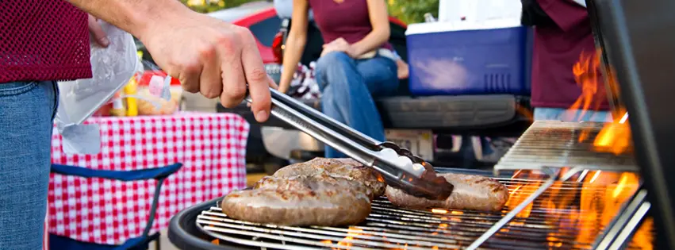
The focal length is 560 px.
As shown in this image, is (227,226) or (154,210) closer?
(227,226)

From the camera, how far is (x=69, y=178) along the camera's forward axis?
3480 mm

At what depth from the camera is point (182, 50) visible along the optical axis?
1210mm

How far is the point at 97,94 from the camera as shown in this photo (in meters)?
2.44

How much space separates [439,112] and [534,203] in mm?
2879

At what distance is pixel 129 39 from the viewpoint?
245cm

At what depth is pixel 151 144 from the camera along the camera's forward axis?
12.6ft

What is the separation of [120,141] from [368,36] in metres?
2.07

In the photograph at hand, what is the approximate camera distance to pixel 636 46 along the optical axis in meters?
0.75

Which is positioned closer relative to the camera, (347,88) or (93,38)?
(93,38)

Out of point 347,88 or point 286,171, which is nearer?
point 286,171

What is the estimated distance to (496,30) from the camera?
4.27 m

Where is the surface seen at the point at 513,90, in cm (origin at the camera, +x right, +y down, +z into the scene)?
(136, -26, 436)

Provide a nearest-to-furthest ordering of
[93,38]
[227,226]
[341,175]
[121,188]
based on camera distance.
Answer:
[227,226], [341,175], [93,38], [121,188]

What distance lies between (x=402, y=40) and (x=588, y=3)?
16.7ft

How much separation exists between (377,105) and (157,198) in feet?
6.99

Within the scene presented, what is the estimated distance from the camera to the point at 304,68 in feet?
19.5

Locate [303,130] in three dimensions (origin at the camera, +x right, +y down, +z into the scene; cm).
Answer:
(-8, 1, 136)

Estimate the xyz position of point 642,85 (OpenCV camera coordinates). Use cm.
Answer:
(41, -5, 75)

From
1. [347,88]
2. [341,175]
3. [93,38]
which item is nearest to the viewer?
[341,175]

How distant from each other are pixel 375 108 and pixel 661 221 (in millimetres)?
3662

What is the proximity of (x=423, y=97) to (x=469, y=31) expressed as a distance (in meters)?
0.67

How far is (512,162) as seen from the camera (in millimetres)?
977
